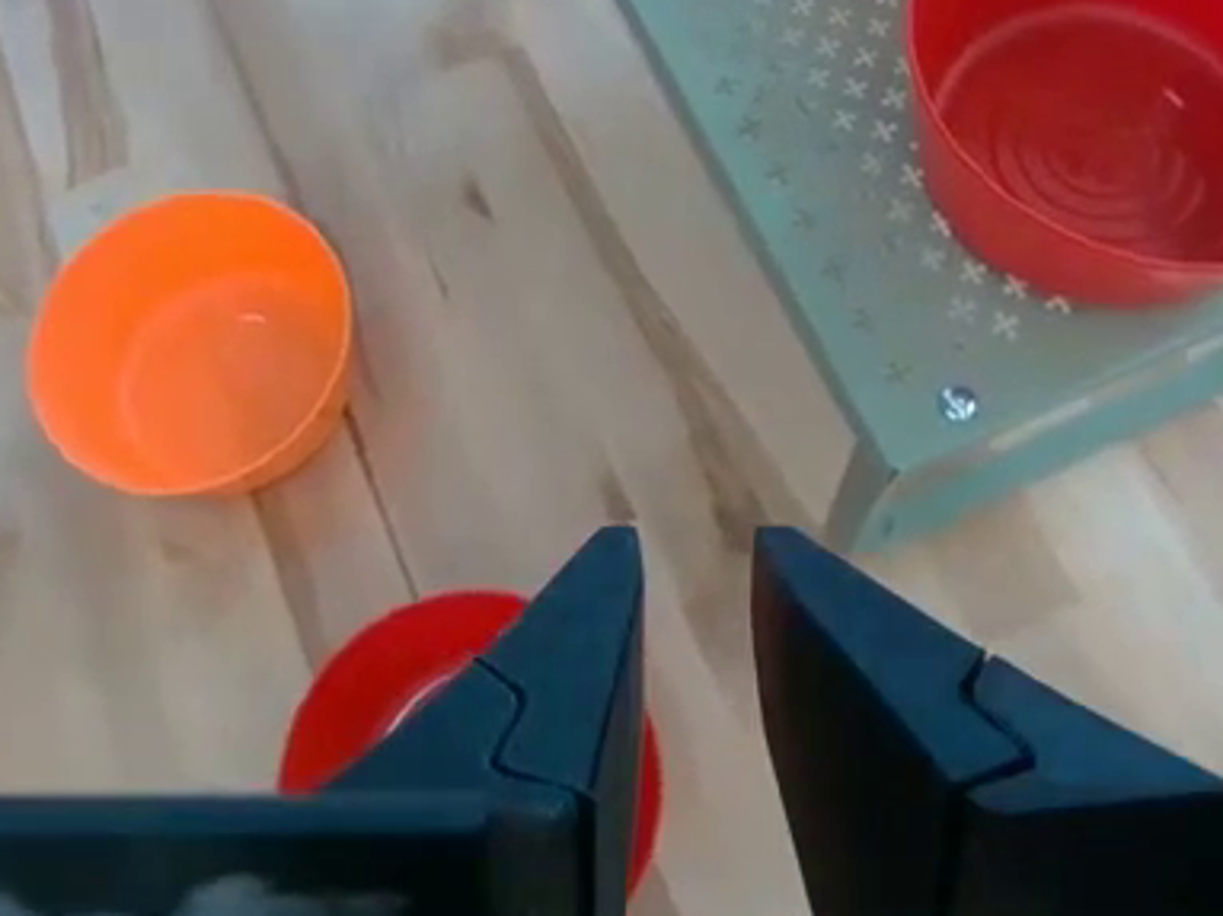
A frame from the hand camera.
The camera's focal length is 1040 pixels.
- With the gripper at the image centre, which of its sides is less likely to bump the orange bowl at x=189, y=343, right or left?
= right
- Would the horizontal pixel coordinate of the centre be larger than that of the smooth red bowl at x=1176, y=49?
= no
